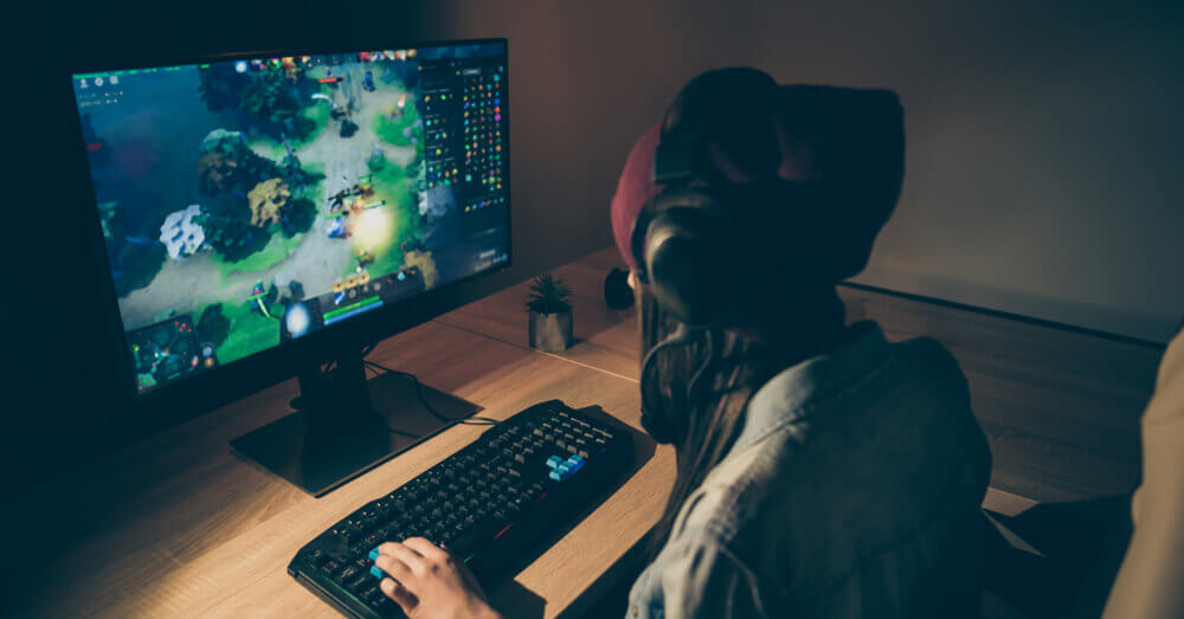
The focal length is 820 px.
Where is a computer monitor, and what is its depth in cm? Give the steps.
Position in the image: (295, 227)
Edge pixels: (124, 376), (504, 43)
Size in pixels = sqrt((504 - 124)^2 + (376 - 43)^2) = 505 px
Physical size: about 53.8 cm
Distance = focal length * physical size / size in pixels = 820 * 53.8 / 505 = 87.4 cm
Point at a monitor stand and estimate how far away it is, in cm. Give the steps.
Position in the image: (348, 424)
Edge pixels: (242, 455), (476, 405)
Size in pixels = sqrt((476 - 242)^2 + (455 - 405)^2) = 239 px
Physical size: about 27.6 cm
Distance = focal length * physical size / size in pixels = 820 * 27.6 / 239 = 94.7 cm
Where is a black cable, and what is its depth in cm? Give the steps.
Position in the image: (428, 404)
Edge pixels: (362, 360), (495, 425)
Size in pixels = sqrt((495 - 362)^2 + (425 - 360)^2) = 148 px
Physical size: about 17.5 cm
Distance = focal length * physical size / size in pixels = 820 * 17.5 / 148 = 97.0 cm
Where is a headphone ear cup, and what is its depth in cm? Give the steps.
Position in the image: (690, 265)
Edge pixels: (676, 207), (706, 324)
Size in pixels = sqrt((706 - 676)^2 + (324 - 207)^2) = 121 px
Physical size: about 8.5 cm
Distance = focal length * physical size / size in pixels = 820 * 8.5 / 121 = 57.6 cm
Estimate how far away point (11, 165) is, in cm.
80.8
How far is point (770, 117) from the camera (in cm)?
59.1
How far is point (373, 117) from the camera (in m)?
0.913
